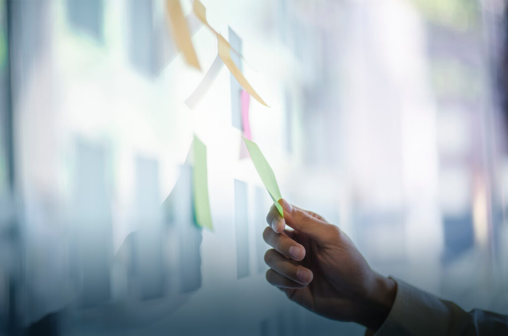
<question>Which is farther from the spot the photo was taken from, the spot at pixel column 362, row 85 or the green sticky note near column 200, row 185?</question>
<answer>The spot at pixel column 362, row 85 is the farther one.</answer>
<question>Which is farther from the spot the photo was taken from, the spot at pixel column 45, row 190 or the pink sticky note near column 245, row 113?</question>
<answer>The pink sticky note near column 245, row 113 is the farther one.</answer>
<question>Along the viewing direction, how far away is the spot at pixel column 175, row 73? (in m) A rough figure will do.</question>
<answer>Close to 0.33 m.</answer>
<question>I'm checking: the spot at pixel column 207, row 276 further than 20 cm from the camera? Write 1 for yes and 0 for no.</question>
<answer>1</answer>
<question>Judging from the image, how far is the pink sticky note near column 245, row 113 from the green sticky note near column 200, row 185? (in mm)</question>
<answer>Roughly 86 mm in a straight line.</answer>
